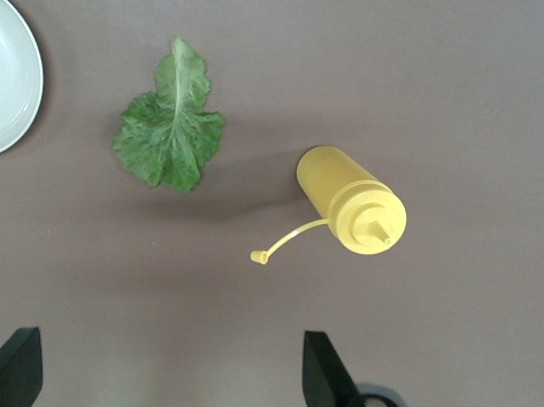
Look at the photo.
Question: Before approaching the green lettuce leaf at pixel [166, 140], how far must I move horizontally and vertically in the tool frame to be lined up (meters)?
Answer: Move the gripper 0.032 meters left and 0.064 meters up.

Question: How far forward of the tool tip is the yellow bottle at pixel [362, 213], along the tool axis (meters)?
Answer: 0.209 meters from the fingertips.

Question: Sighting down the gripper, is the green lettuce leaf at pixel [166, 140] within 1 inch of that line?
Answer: no

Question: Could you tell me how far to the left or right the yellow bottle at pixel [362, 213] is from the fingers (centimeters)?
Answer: About 14.4 centimeters right, I think.

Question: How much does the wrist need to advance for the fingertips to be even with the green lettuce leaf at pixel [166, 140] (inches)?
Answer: Roughly 14.0 inches.

